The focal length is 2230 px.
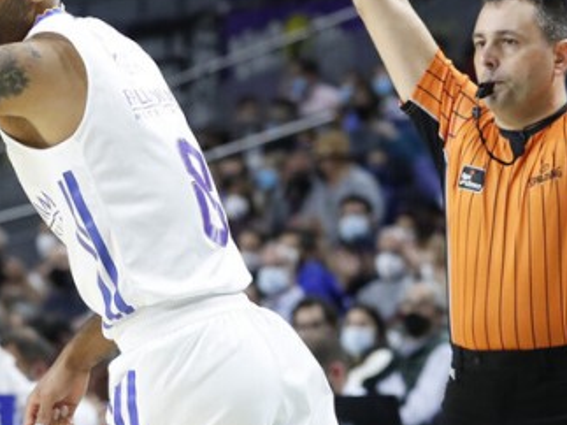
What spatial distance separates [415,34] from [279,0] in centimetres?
1622

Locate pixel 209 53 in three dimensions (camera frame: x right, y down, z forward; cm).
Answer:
(-69, -149, 2082)

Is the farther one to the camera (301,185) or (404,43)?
(301,185)

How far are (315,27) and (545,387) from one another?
15048 mm

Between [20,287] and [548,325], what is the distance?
1065 centimetres

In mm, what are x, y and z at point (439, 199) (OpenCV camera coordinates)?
(1072, -91, 15330)

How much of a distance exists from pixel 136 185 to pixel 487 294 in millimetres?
814

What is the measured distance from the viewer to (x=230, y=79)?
19.8 metres

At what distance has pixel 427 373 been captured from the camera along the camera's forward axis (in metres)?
11.5

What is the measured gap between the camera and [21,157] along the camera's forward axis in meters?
4.72

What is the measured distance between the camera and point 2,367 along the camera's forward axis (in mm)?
12148

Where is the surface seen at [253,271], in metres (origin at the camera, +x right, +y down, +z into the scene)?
(-0.20, 0.39, 14.95)

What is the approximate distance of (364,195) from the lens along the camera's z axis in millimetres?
15859

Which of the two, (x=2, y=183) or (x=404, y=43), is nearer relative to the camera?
(x=404, y=43)

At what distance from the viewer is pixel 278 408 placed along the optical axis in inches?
185

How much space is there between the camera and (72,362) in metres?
5.02

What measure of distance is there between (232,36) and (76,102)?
53.6 ft

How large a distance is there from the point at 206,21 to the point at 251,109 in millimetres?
2819

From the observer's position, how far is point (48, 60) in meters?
4.54

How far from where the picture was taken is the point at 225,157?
17.9 metres
